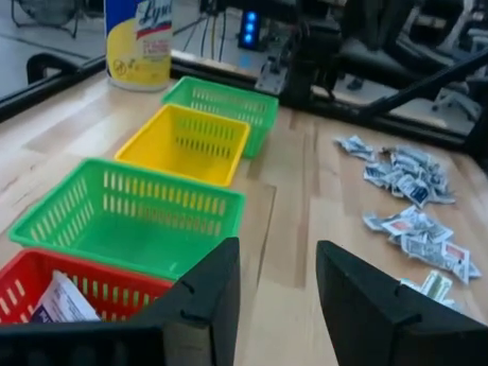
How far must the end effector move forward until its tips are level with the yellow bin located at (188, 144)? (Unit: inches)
14.1 inches.

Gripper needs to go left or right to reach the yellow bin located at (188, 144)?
From what I can see, left.

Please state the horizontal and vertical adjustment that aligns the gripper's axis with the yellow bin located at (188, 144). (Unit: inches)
Go 3.8 inches left and 1.6 inches down.

